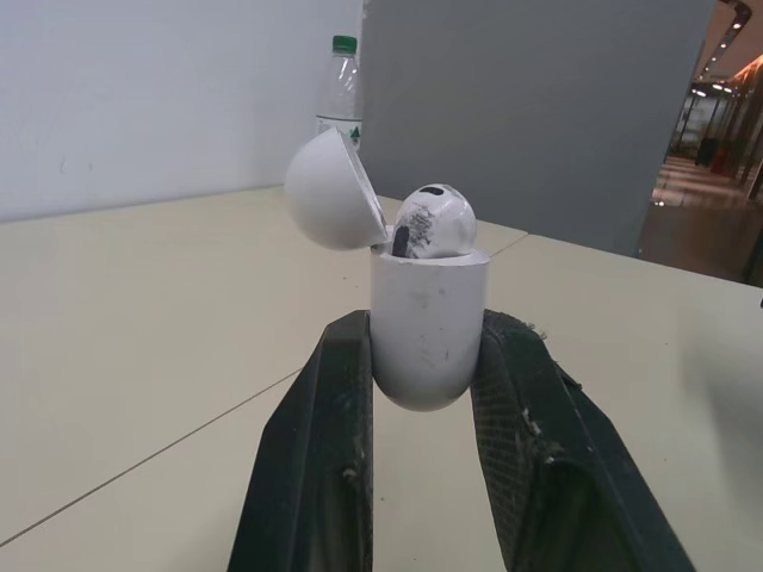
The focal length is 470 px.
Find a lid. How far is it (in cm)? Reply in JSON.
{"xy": [332, 201], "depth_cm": 7.4}
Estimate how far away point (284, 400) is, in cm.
6.9
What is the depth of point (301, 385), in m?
0.071
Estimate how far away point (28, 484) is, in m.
0.198
